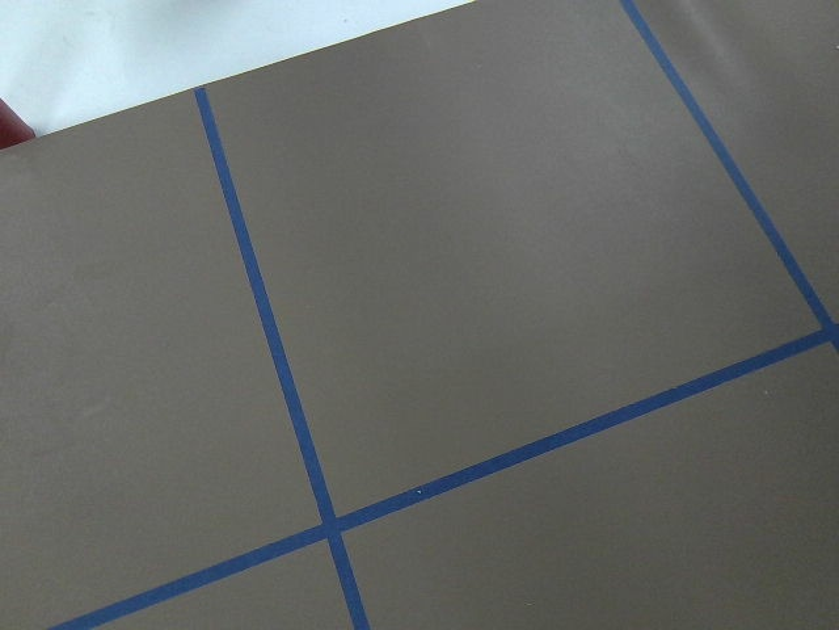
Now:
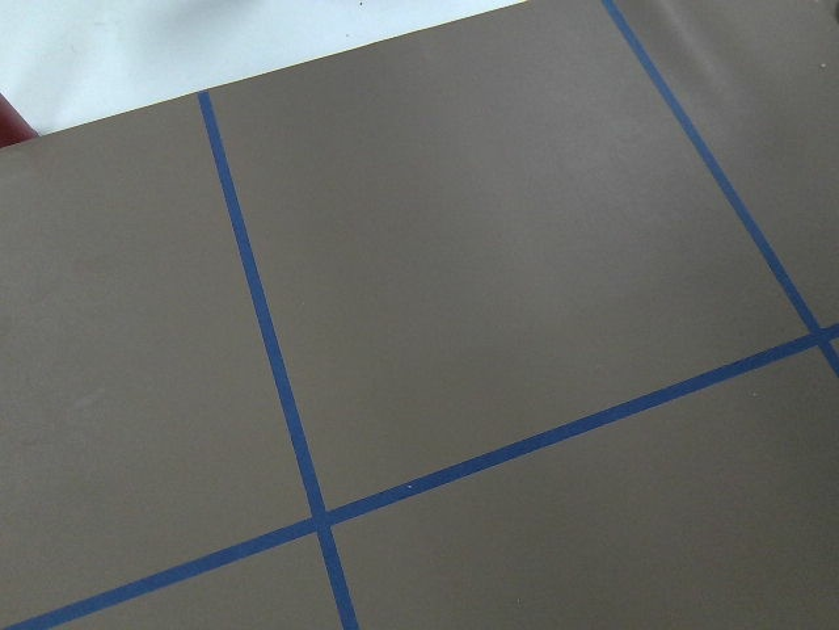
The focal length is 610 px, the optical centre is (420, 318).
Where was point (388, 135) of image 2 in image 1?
[390, 130]
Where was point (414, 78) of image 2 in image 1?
[416, 68]
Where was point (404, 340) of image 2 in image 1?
[411, 343]
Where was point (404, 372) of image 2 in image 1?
[411, 375]
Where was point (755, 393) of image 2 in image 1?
[767, 390]
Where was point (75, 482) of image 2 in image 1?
[86, 492]
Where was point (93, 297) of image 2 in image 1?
[96, 304]
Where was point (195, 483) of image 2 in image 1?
[206, 491]
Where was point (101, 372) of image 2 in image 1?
[107, 380]
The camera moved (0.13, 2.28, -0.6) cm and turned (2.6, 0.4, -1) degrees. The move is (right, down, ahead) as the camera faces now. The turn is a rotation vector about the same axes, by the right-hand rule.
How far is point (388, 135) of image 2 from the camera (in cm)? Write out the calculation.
Same point in image 1: (390, 130)
Lens distortion: small
Corrected for the turn = (390, 130) rotated by (-2.6, -0.4, 1) degrees = (389, 159)
Shift in y = 159 − 135 = 24 px
Pixels from centre = 159 − 318 = -159 px
Depth = (focal length × move down − pixels from centre × move ahead) ÷ shift = (610 × 2.28 − (-159) × (-0.6)) ÷ 24 = (1390.8 − 95.4) ÷ 24 = 1295.4 ÷ 24 = 54.0 cm
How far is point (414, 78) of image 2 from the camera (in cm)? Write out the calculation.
Same point in image 1: (416, 68)
Lens distortion: small
Corrected for the turn = (416, 68) rotated by (-2.6, -0.4, 1) degrees = (416, 100)
Shift in y = 100 − 78 = 22 px
Pixels from centre = 100 − 318 = -218 px
Depth = (focal length × move down − pixels from centre × move ahead) ÷ shift = (610 × 2.28 − (-218) × (-0.6)) ÷ 22 = (1390.8 − 130.8) ÷ 22 = 1260 ÷ 22 = 57.3 cm
